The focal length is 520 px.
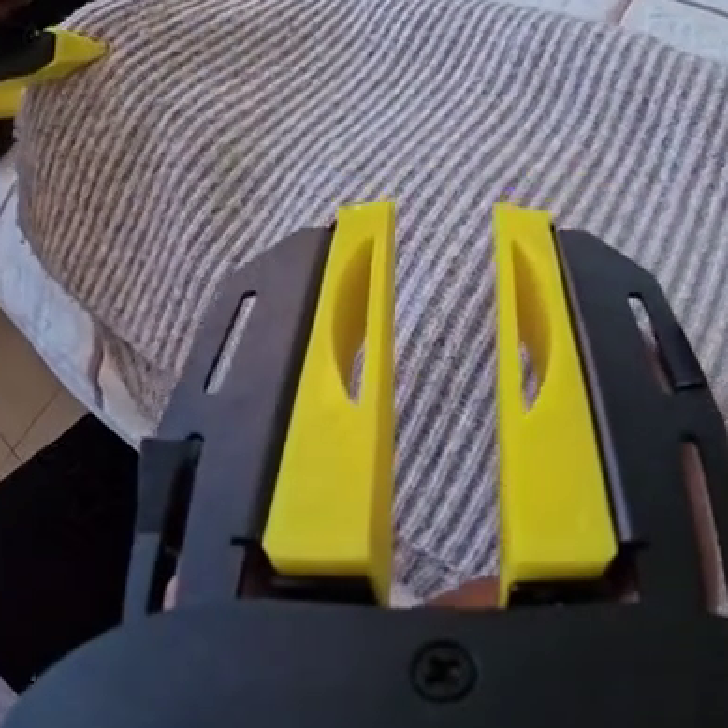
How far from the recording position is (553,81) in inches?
9.09

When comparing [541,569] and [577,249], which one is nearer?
[541,569]

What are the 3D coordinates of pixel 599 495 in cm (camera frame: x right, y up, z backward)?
(3.1, -1.9, -6.6)

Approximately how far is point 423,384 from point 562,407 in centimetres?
11.8

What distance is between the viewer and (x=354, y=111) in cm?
25.4

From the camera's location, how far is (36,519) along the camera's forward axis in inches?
15.97

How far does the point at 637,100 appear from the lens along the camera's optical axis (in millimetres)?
211

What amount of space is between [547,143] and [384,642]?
0.764 ft

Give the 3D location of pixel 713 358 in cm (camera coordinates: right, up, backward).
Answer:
(12.6, -0.1, -16.2)

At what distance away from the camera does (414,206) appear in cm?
21.7

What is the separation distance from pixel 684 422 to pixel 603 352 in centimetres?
1.8

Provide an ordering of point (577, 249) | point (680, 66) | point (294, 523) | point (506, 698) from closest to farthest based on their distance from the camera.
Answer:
point (506, 698)
point (294, 523)
point (577, 249)
point (680, 66)

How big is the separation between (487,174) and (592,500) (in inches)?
7.36

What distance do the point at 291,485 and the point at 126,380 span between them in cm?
25.9

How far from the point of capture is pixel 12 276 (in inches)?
14.90

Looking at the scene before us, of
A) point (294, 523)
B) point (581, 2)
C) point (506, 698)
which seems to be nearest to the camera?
point (506, 698)

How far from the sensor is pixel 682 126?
7.91 inches

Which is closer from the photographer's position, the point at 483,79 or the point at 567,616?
the point at 567,616

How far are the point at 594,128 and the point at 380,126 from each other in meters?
0.108

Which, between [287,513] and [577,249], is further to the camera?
[577,249]

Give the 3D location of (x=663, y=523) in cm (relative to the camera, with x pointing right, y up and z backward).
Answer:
(3.9, -2.3, -6.1)

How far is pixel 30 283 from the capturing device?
0.361m

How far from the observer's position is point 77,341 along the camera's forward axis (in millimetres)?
333
